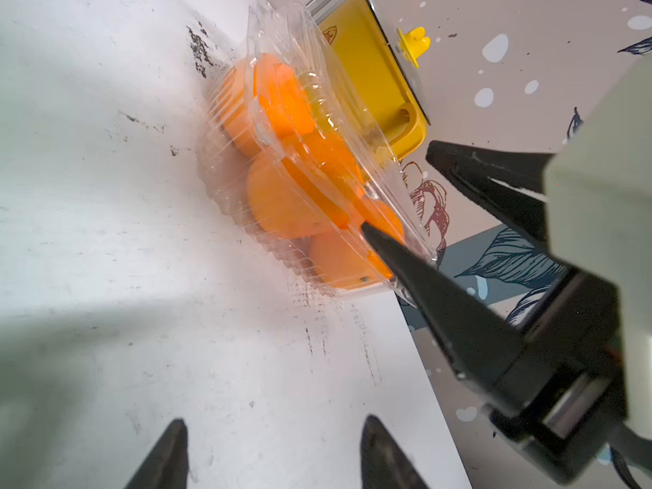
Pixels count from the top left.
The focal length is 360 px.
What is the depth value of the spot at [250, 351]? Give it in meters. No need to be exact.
From where the picture was taken, the spot at [250, 351] is about 0.20 m away.
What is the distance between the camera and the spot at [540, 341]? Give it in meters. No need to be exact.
The camera sees the spot at [540, 341] at a depth of 0.13 m.
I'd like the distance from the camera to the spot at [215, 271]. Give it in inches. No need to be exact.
In camera coordinates, the spot at [215, 271] has a depth of 8 in.
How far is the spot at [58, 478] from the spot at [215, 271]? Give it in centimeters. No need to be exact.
The Euclidean distance from the spot at [58, 478] to the spot at [215, 271] measures 11 cm.
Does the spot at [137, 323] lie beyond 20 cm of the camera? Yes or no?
No.
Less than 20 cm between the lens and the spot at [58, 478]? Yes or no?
Yes.
